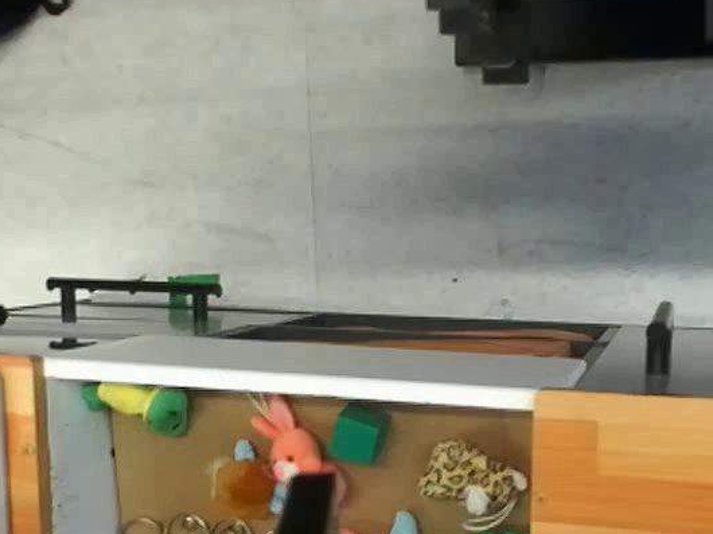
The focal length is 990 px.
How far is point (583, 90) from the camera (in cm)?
106.0
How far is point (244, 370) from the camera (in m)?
0.618
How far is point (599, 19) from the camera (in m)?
1.025
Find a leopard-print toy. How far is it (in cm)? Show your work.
Pixel: (471, 479)
Edge pixels: (429, 462), (514, 499)
Apparent size = √((514 − 429)² + (499 − 462)²) = 93 px
Actual size ≈ 6.4 cm
Distance = focal length × actual size ÷ apparent size = 990 × 6.4 ÷ 93 = 68.1 cm
